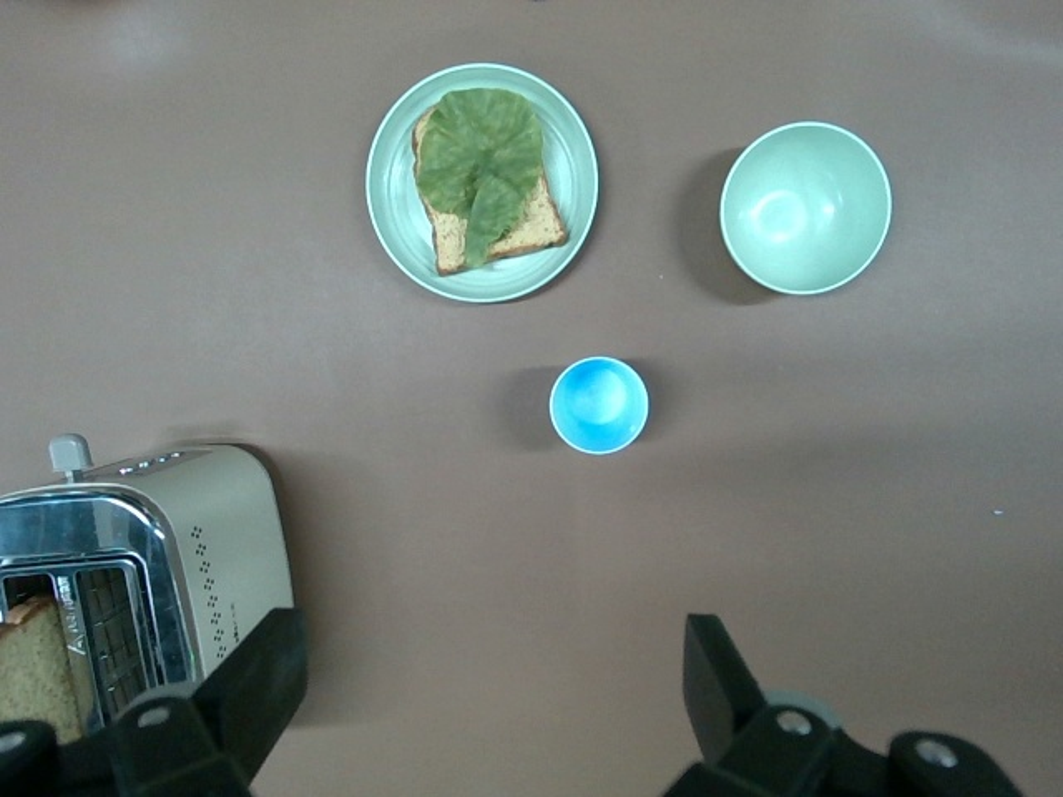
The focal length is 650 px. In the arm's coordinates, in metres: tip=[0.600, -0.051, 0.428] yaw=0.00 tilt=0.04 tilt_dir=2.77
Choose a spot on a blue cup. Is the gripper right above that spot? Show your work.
Blue cup: pixel (600, 399)
Spot straight below the gripper: (545, 439)
Offset right in the picture ≈ 0.050 m
Offset up in the picture ≈ 0.037 m
Picture right, in the arm's axes = (cos(yaw), sin(yaw)) = (cos(0.00), sin(0.00)) = (1.000, 0.000)
Picture up, in the arm's axes = (-sin(yaw), cos(yaw)) = (0.000, 1.000)
Move = offset right * picture right + offset up * picture up = 0.050 * (1.000, 0.000) + 0.037 * (0.000, 1.000) = (0.050, 0.037) m
Goal = tip + move = (0.600, -0.051) + (0.050, 0.037) = (0.650, -0.014) m
Length of the move = sqrt(0.050^2 + 0.037^2) = 0.062 m
Lined up (within 0.02 m)? 0.062 >= 0.02, so no
